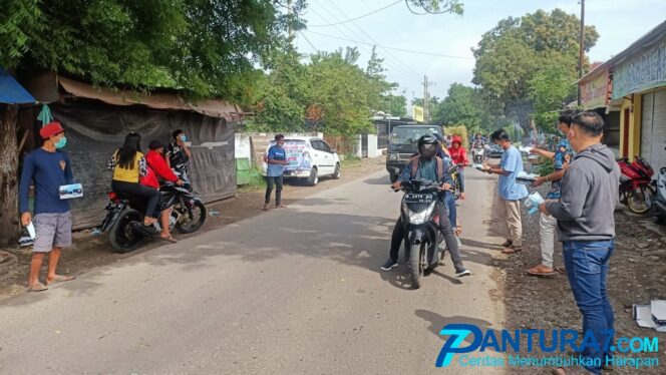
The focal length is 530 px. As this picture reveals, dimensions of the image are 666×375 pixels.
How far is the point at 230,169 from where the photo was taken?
14320 millimetres

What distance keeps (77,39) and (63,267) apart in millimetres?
2969

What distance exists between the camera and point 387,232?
29.6ft

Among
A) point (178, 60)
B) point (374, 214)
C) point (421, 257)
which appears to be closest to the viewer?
point (421, 257)

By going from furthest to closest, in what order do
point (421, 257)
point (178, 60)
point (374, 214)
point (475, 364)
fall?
point (374, 214), point (178, 60), point (421, 257), point (475, 364)

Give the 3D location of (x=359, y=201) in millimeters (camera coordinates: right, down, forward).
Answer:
(667, 340, 13266)

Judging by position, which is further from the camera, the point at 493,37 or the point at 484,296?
the point at 493,37

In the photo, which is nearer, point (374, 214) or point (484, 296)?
point (484, 296)

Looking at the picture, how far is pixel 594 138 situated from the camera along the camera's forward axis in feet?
12.2

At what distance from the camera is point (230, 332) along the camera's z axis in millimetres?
4539

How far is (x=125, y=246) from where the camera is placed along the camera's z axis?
7812mm

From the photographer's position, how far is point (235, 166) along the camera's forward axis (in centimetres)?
1478

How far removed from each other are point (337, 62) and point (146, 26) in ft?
81.6

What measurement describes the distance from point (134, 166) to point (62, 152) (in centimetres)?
158

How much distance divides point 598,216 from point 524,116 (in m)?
46.6

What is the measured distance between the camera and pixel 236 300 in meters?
5.41

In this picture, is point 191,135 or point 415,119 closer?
point 191,135

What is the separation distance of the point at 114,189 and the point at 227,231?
2205 millimetres

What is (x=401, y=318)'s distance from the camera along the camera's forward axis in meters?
4.89

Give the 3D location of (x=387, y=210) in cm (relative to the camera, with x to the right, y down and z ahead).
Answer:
(120, 50, 1162)

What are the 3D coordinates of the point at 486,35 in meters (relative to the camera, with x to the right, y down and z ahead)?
(14.79, -14.60, 50.75)

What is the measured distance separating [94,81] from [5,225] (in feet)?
8.10

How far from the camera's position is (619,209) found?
10.8 metres
